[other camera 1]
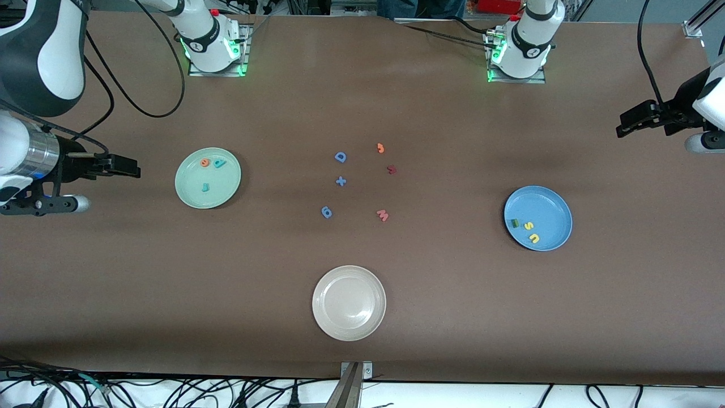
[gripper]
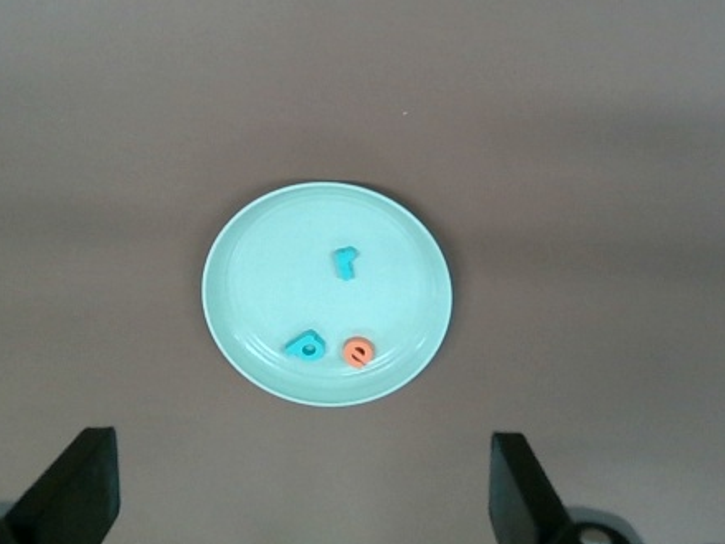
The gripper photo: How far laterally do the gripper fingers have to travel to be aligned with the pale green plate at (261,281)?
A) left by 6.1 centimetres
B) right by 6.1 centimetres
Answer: A
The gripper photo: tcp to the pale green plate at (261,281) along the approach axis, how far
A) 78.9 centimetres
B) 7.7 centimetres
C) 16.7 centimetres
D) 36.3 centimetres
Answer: D
